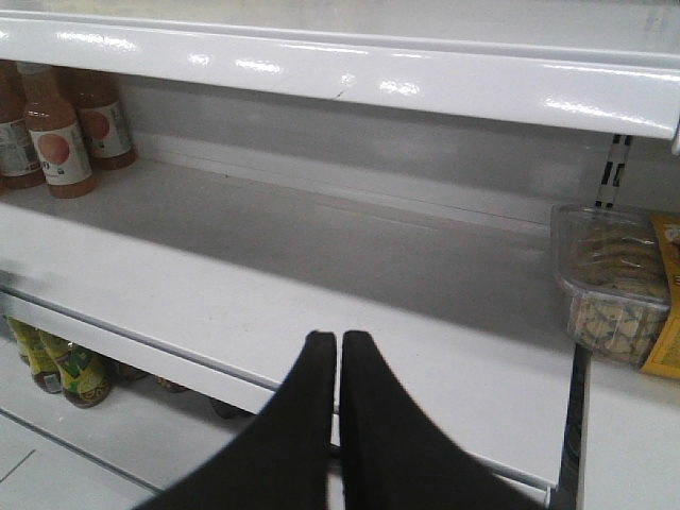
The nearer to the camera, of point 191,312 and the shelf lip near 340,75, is the shelf lip near 340,75.
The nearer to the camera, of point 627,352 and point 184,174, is point 627,352.
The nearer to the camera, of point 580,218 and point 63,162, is point 580,218.
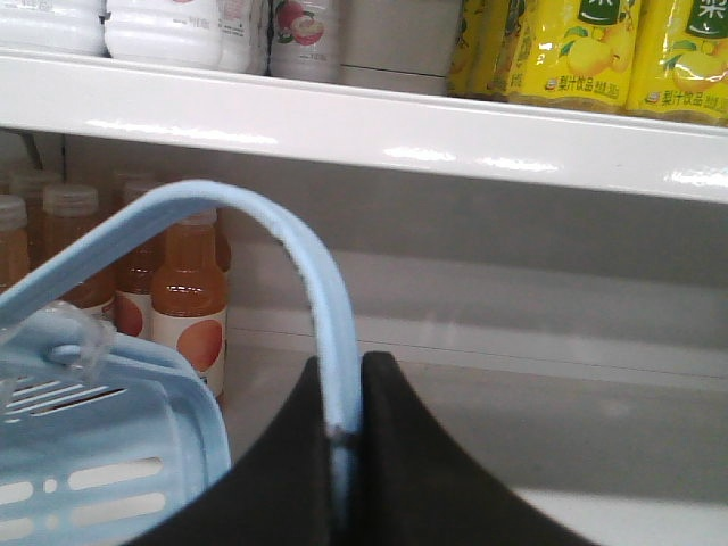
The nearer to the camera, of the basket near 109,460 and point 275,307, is the basket near 109,460.
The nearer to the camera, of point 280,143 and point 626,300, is point 280,143.
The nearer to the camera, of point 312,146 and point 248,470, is point 248,470.
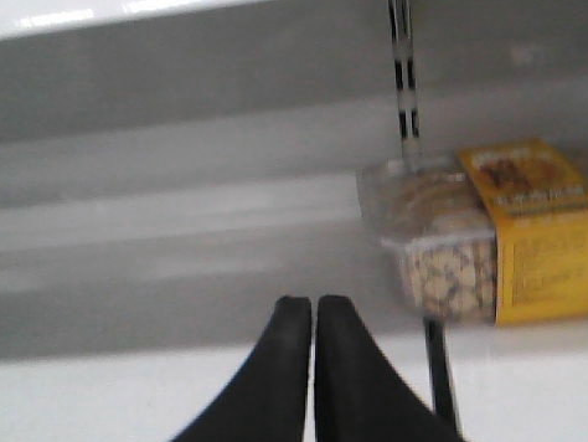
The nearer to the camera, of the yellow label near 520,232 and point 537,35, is the yellow label near 520,232.
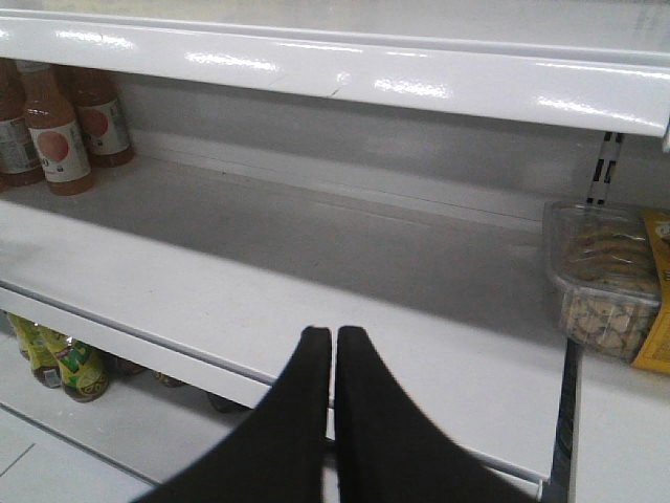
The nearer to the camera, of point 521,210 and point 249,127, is point 521,210.
